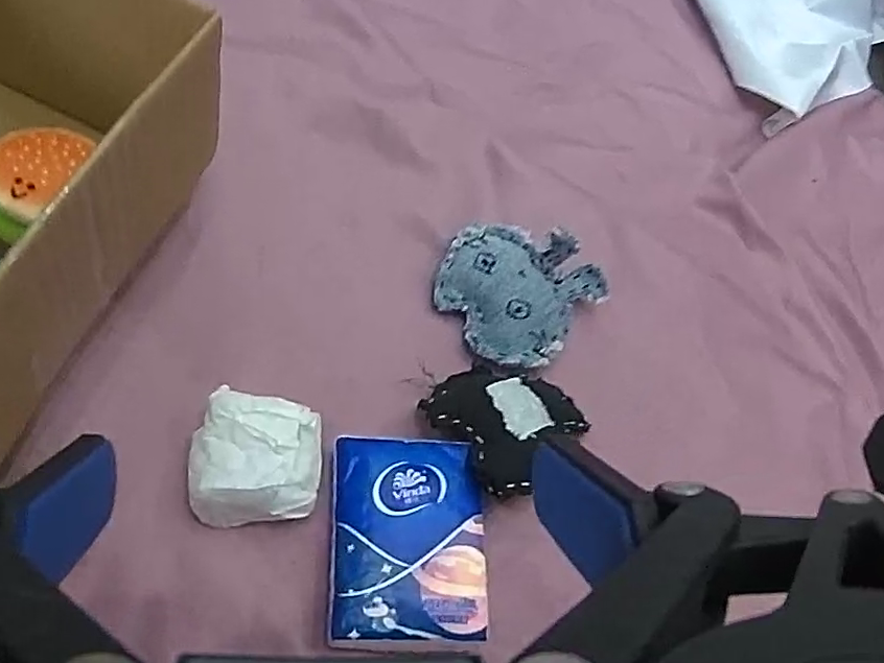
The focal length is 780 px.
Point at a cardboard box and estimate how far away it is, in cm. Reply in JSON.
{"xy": [119, 189], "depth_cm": 24.0}
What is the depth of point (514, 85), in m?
0.405
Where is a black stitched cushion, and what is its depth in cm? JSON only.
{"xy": [492, 424], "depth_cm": 26.6}
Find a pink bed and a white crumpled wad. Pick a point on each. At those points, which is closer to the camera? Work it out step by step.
Pink bed: pixel (441, 65), depth: about 40.1 cm
White crumpled wad: pixel (251, 470), depth: about 24.6 cm
Depths: 24.6 < 40.1
Closer: white crumpled wad
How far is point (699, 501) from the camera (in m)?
0.091
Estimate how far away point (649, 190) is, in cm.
38.0
